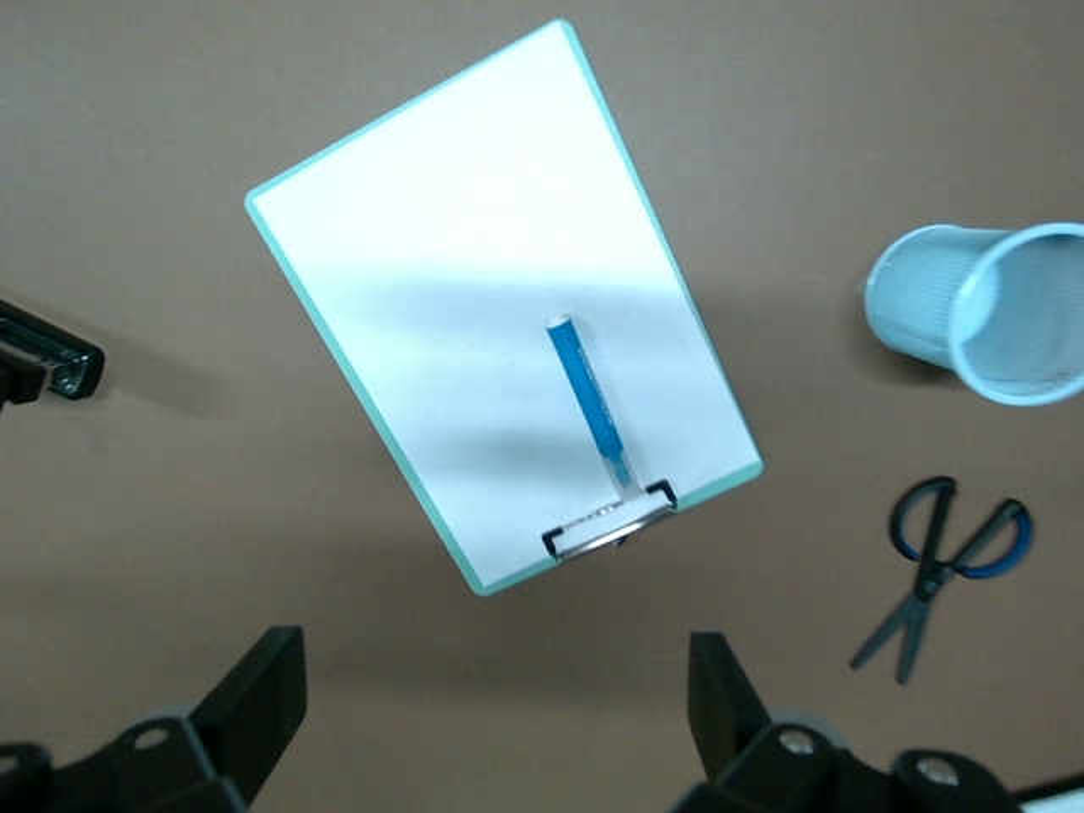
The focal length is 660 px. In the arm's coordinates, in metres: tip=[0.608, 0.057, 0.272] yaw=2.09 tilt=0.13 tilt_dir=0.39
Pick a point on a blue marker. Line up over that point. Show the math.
Blue marker: pixel (559, 326)
Going straight down, the gripper lands at: (532, 396)
Error right in the image ~ 0.018 m
Error up in the image ~ 0.047 m
Image right, in the arm's axes = (cos(yaw), sin(yaw)) = (cos(2.09), sin(2.09)) = (-0.496, 0.868)
Image up, in the arm's axes = (-sin(yaw), cos(yaw)) = (-0.868, -0.496)
Move = error right * image right + error up * image up = 0.018 * (-0.496, 0.868) + 0.047 * (-0.868, -0.496) = (-0.050, -0.008) m
New position = tip + move = (0.608, 0.057) + (-0.050, -0.008) = (0.558, 0.049) m
Distance to move = sqrt((-0.050)**2 + (-0.008)**2) = 0.051 m
Lined up to begin with (within 0.02 m)? 0.051 >= 0.02, so no
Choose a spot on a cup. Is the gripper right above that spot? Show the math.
Cup: pixel (984, 304)
Going straight down, the gripper lands at: (532, 396)
Error right in the image ~ 0.283 m
Error up in the image ~ 0.060 m
Image right, in the arm's axes = (cos(yaw), sin(yaw)) = (cos(2.09), sin(2.09)) = (-0.496, 0.868)
Image up, in the arm's axes = (-sin(yaw), cos(yaw)) = (-0.868, -0.496)
Move = error right * image right + error up * image up = 0.283 * (-0.496, 0.868) + 0.060 * (-0.868, -0.496) = (-0.192, 0.216) m
New position = tip + move = (0.608, 0.057) + (-0.192, 0.216) = (0.416, 0.273) m
Distance to move = sqrt((-0.192)**2 + 0.216**2) = 0.289 m
Lined up (within 0.02 m)? 0.289 >= 0.02, so no
